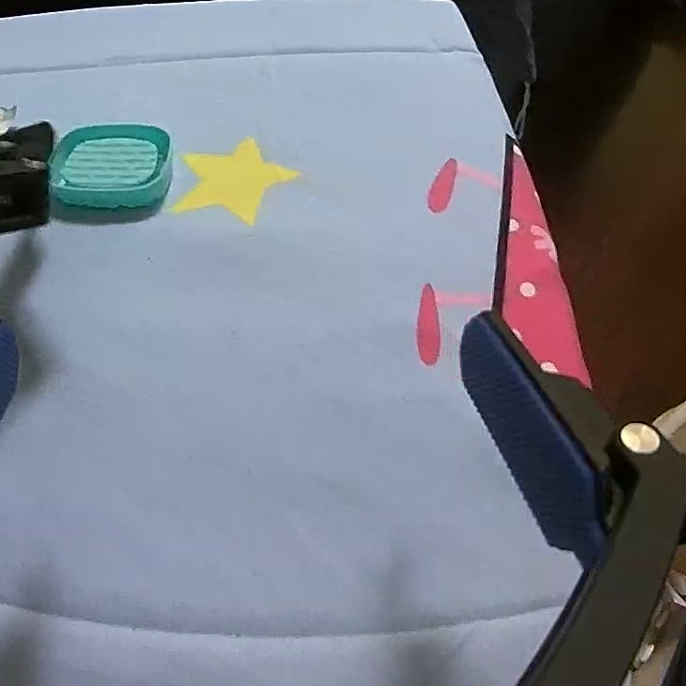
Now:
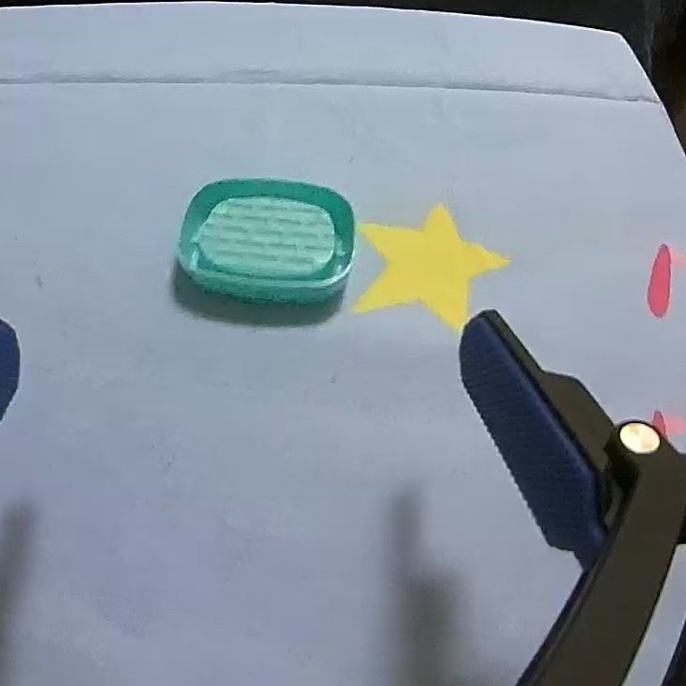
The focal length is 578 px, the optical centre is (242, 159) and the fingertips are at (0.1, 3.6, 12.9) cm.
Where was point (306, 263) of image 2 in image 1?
[134, 178]
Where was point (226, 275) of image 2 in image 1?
[78, 191]
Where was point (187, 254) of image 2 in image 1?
[55, 180]
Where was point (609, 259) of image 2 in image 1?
[397, 171]
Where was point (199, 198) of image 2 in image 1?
[66, 141]
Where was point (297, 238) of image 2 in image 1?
[129, 163]
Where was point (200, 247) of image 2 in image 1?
[63, 174]
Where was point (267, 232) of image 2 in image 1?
[109, 160]
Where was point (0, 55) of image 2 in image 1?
out of view
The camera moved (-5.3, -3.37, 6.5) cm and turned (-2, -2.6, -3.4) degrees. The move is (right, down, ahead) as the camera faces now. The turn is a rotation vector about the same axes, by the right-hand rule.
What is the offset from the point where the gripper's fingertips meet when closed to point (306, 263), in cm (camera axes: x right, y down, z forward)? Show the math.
Same point in image 1: (134, 178)
Lens distortion: small
Without the rotation = (134, 178) rotated by (2, 2.6, 3.4) degrees = (161, 152)
Disparity in x = 161 − 306 = -145 px
Pixels from centre = 161 − 242 = -81 px
Depth = (focal length × move right − pixels from centre × move ahead) ÷ disparity = (578 × (-5.3) − (-81) × 6.5) ÷ (-145) = (-3063.4 − (-526.5)) ÷ (-145) = -2536.9 ÷ (-145) = 17.5 cm
Right of the camera = (x − centre x) × depth ÷ focal length = (306 − 242) × 17.5 ÷ 578 = 1.9 cm
Down from the camera = (y − centre y) × depth ÷ focal length = (263 − 159) × 17.5 ÷ 578 = 3.1 cm
From the fingertips = (right, down, depth) − fingertips = (1.9, 3.1, 17.5) − (0.1, 3.6, 12.9) = (1.8, -0.5, 4.6) cm
Between the fingers? no
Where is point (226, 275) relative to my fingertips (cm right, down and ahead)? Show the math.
Same point in image 1: (78, 191)
Lens distortion: small
Without the rotation = (78, 191) rotated by (2, 2.6, 3.4) degrees = (105, 162)
Disparity in x = 105 − 226 = -121 px
Pixels from centre = 105 − 242 = -137 px
Depth = (focal length × move right − pixels from centre × move ahead) ÷ disparity = (578 × (-5.3) − (-137) × 6.5) ÷ (-121) = (-3063.4 − (-890.5)) ÷ (-121) = -2172.9 ÷ (-121) = 18.0 cm
Right of the camera = (x − centre x) × depth ÷ focal length = (226 − 242) × 18.0 ÷ 578 = -0.5 cm
Down from the camera = (y − centre y) × depth ÷ focal length = (275 − 159) × 18.0 ÷ 578 = 3.6 cm
From the fingertips = (right, down, depth) − fingertips = (-0.5, 3.6, 18.0) − (0.1, 3.6, 12.9) = (-0.6, 0.0, 5.1) cm
Between the fingers? no
